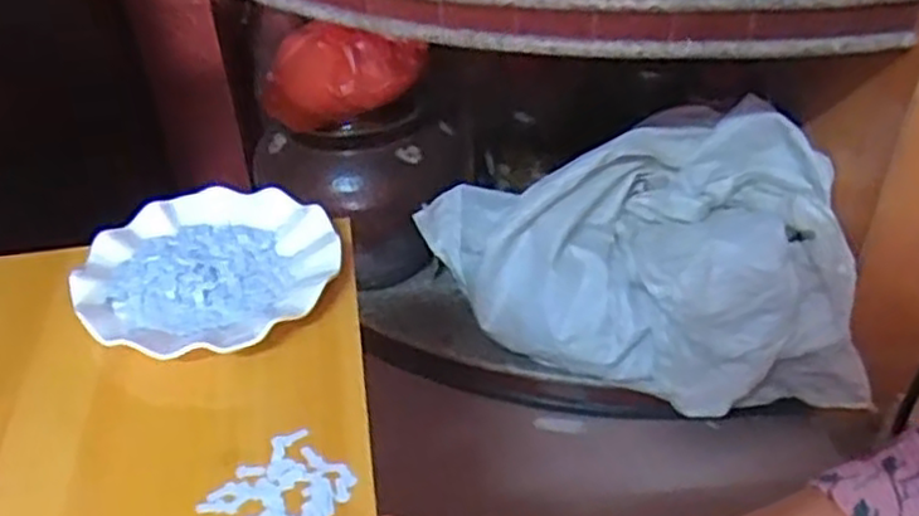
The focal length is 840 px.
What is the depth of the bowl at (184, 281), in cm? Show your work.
Opposite edges: (73, 308), (340, 238)
Actual size ≈ 20.5 cm
Size in pixels = √((340 − 73)² + (308 − 238)²) = 276 px
Distance from the camera = focal length × actual size ÷ size in pixels = 840 × 20.5 ÷ 276 = 62.4 cm
